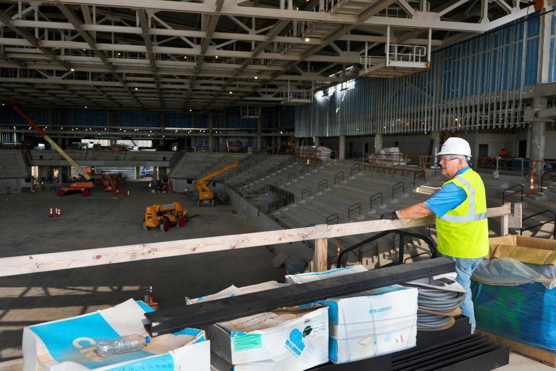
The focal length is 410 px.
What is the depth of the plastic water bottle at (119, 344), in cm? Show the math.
Edges: (95, 349), (150, 339)
Physical span ≈ 31.7 cm
Span in the image = √((150 − 95)² + (349 − 339)²) = 56 px
Distance = focal length × physical span / span in the image = 410 × 31.7 / 56 = 232.1 cm
